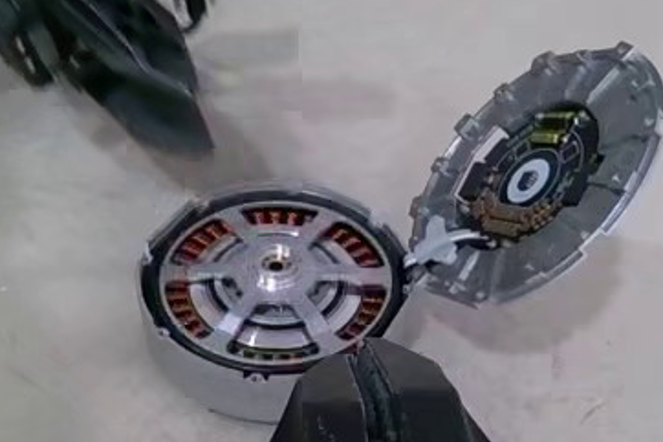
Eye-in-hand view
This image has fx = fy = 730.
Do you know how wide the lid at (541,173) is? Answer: about 8.9 cm
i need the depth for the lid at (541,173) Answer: about 23.4 cm
